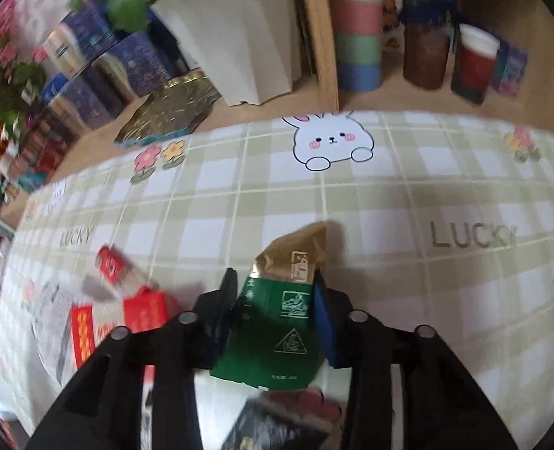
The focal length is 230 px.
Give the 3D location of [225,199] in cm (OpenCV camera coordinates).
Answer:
(-4.0, -2.0, 17.9)

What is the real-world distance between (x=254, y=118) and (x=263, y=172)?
12.7 centimetres

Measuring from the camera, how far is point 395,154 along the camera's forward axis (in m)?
0.167

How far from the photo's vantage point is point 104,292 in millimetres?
161

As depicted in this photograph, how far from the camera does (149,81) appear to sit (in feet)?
1.285

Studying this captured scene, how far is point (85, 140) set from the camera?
43.2 centimetres

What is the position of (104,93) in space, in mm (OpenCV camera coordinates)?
(-410, -309, 366)

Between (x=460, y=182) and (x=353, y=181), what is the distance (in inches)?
3.78

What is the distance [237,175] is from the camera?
188mm

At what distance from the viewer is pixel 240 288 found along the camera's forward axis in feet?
0.467

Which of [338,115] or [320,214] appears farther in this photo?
[338,115]

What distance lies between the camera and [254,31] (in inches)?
7.11

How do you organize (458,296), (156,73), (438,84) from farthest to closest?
(156,73) → (438,84) → (458,296)

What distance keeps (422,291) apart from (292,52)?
290 millimetres

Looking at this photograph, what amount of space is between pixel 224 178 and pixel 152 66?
1.346 feet

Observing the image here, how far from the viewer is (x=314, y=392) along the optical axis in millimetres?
104

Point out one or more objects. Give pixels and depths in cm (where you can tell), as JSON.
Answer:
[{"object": "printed sheet", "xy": [53, 315]}, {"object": "black packet", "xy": [272, 438]}, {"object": "red boxes", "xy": [122, 315], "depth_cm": 11.2}, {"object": "green packet", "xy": [272, 322], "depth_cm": 10.0}, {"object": "tabletop", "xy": [385, 202], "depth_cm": 14.9}]

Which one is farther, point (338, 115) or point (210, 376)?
point (338, 115)
